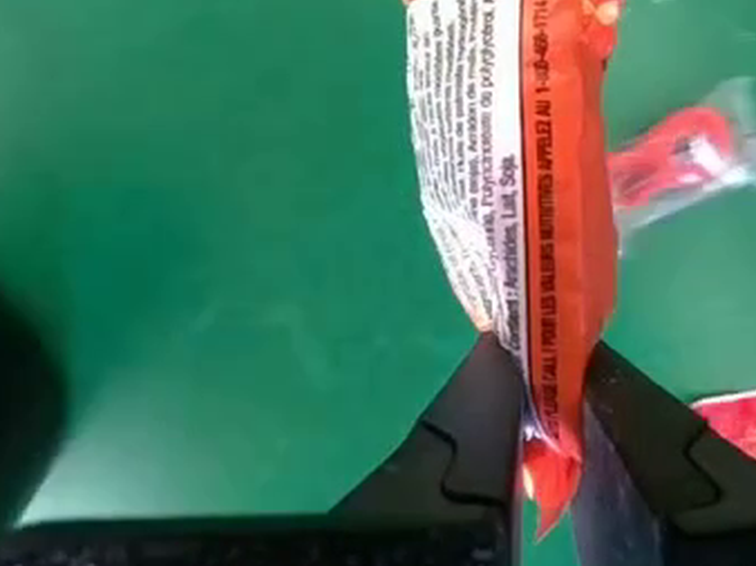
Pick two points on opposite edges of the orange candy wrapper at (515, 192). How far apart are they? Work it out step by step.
Actual size ≈ 2.5 cm
Opposite edges: (422, 201), (607, 184)
Size in the image = √((607 − 422)² + (201 − 184)²) = 186 px
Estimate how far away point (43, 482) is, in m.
0.27
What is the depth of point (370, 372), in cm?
26.3
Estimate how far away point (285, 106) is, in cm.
23.3
